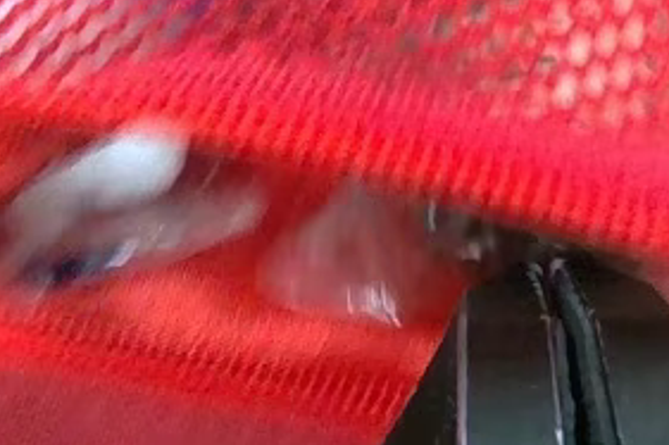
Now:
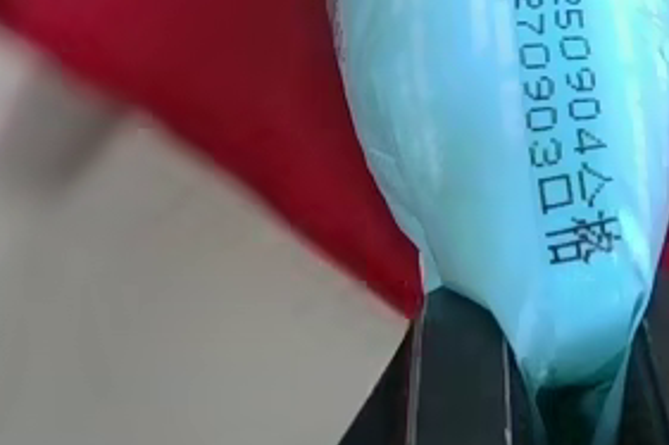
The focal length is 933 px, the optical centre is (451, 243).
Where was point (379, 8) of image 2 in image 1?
moved
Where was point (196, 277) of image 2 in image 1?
out of view
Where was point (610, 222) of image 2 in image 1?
out of view
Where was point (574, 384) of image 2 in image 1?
moved
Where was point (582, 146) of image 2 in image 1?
out of view
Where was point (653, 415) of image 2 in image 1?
on the gripper
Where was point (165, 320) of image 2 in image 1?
out of view
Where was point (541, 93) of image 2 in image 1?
out of view
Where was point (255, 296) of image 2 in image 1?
out of view
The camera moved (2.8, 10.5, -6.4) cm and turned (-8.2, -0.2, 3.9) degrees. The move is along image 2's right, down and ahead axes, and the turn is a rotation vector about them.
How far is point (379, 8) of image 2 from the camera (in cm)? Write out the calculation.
Same point in image 1: it moved, so can't triangulate
Depth by eye ≈ 9.3 cm
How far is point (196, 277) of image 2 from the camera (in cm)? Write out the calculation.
Same point in image 1: out of view, so can't triangulate
Depth by eye ≈ 12.7 cm
